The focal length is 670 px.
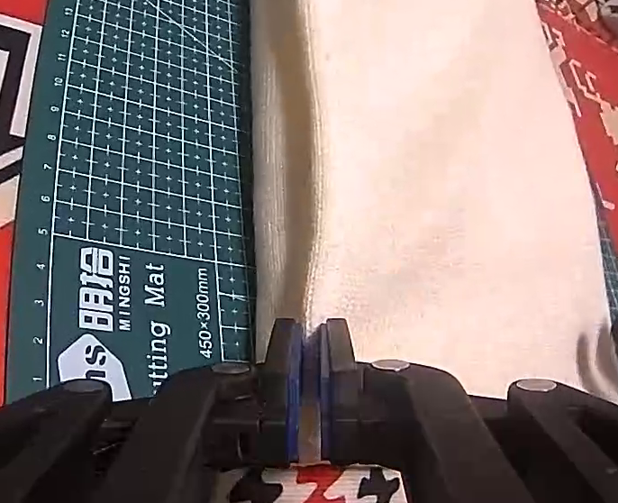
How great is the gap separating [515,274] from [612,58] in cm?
36.3

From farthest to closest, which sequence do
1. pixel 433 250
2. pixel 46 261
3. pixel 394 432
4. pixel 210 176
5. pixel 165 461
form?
pixel 210 176
pixel 433 250
pixel 46 261
pixel 394 432
pixel 165 461

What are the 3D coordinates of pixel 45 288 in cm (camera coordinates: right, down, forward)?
(-6.9, 1.1, 16.7)

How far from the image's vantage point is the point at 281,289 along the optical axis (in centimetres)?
18.5

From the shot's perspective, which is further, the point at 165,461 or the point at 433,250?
the point at 433,250

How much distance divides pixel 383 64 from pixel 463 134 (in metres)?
0.035

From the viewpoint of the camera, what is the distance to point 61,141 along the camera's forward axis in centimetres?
18.6

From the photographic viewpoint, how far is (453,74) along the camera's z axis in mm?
221

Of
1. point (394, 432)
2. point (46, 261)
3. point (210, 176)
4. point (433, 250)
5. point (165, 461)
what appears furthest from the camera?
point (210, 176)

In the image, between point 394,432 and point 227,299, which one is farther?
point 227,299

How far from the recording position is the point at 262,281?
0.196m

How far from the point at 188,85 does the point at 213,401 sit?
0.150 metres

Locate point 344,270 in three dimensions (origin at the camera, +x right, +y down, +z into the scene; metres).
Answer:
(0.009, 0.005, 0.178)

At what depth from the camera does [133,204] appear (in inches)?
7.60

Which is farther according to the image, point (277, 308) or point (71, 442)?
point (277, 308)

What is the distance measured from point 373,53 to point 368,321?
8.8 centimetres

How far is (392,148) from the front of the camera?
7.80 inches

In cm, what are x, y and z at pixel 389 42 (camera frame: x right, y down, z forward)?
(2.7, -6.9, 21.3)

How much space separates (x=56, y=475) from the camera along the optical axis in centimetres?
7.3

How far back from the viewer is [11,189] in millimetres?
173

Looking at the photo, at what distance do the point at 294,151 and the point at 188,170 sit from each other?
36mm

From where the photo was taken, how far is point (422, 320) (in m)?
0.185

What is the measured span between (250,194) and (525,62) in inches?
4.71
